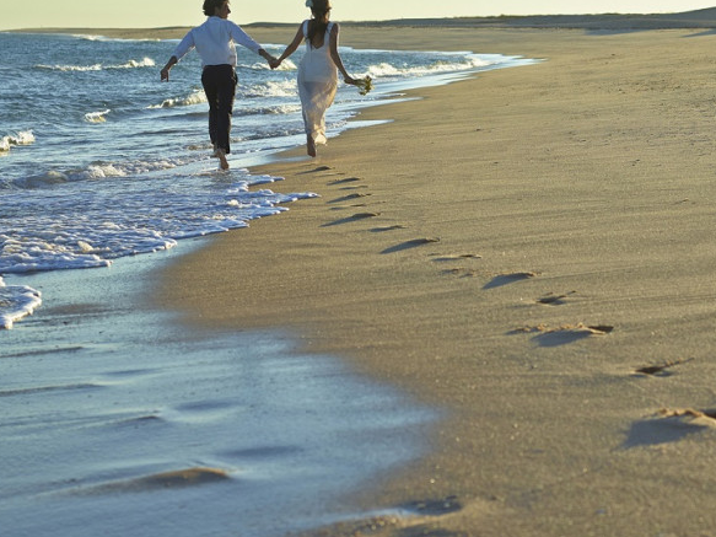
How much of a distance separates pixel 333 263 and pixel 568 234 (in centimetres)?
116

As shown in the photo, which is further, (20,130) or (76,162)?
(20,130)

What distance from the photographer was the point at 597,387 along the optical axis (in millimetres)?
3369

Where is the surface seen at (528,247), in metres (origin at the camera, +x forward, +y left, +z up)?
(5.47, -0.81, 0.10)

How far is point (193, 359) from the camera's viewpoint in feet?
14.0

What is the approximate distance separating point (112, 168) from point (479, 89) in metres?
9.05

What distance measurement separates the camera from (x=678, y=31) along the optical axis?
178 ft

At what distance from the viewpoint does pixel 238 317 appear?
16.0ft

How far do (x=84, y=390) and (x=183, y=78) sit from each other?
31659 mm

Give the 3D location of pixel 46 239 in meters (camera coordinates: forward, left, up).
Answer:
(7.13, 1.83, 0.18)

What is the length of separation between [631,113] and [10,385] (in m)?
8.72

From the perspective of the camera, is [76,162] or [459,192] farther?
[76,162]

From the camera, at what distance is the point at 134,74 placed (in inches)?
1508

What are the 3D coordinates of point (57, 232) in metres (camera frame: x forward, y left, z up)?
(7.37, 1.82, 0.23)

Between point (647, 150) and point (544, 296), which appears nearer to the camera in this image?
point (544, 296)

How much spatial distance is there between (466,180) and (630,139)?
2.07 m

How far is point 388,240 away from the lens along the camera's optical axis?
615 cm

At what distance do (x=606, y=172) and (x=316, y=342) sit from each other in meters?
3.75

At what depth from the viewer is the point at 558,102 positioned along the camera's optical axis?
561 inches

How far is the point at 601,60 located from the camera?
85.0 feet

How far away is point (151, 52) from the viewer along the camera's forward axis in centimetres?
6446

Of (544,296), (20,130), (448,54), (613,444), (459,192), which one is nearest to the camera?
(613,444)

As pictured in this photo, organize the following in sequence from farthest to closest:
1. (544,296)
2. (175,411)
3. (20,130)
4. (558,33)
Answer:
(558,33) → (20,130) → (544,296) → (175,411)
